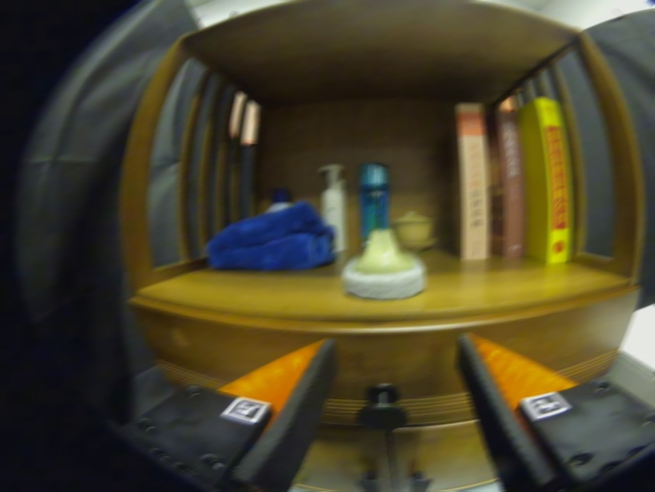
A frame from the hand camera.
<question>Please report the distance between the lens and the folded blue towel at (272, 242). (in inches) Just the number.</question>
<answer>14.8</answer>
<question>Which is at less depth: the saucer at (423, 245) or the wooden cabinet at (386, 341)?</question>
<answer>wooden cabinet</answer>
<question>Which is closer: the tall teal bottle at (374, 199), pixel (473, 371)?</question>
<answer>pixel (473, 371)</answer>
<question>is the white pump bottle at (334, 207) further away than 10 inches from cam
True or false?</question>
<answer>True</answer>
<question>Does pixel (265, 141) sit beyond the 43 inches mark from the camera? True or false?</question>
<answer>False</answer>
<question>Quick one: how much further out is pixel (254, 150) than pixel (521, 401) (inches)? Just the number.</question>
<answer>19.7</answer>
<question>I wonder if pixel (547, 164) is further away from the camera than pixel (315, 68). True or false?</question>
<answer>False</answer>
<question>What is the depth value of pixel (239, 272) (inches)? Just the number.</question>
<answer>14.5</answer>
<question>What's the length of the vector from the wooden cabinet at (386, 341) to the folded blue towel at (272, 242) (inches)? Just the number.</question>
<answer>9.4</answer>
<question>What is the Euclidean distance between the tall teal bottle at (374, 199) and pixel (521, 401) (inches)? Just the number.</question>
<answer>18.1</answer>
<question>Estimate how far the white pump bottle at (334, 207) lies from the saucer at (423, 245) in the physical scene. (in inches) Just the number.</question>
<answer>7.6</answer>
